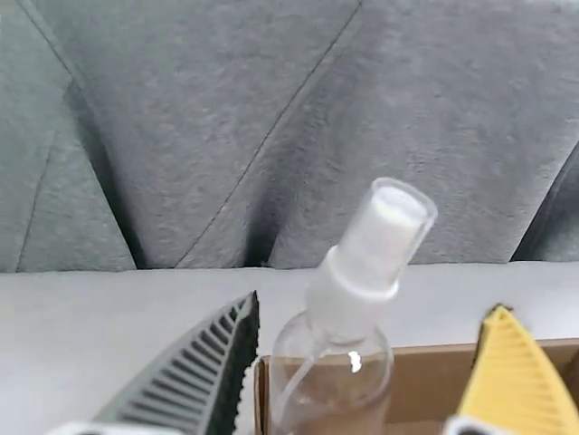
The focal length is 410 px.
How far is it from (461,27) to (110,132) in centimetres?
20.0

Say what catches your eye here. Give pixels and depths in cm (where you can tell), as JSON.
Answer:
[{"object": "grey cushion", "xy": [272, 118], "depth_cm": 23.7}, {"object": "clear bottle", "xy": [333, 367]}]

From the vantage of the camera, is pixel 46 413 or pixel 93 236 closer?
pixel 46 413

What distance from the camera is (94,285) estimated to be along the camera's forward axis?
276mm

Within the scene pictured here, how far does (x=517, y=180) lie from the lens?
26.9cm

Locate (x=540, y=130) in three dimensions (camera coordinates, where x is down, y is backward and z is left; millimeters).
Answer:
(-53, -249, -152)

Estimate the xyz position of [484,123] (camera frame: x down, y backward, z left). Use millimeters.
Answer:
(-57, -245, -116)

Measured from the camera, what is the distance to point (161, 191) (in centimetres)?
26.5

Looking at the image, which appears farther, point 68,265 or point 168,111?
point 68,265

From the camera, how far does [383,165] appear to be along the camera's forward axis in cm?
26.0

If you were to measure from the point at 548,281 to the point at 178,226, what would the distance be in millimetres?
259

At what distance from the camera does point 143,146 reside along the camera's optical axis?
246mm

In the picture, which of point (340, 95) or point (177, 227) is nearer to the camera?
point (340, 95)

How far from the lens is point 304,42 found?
204 mm

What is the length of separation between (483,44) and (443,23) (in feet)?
0.092

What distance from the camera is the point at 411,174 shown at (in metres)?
0.265

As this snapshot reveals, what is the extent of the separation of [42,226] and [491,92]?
0.289 meters

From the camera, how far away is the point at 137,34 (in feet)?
0.659
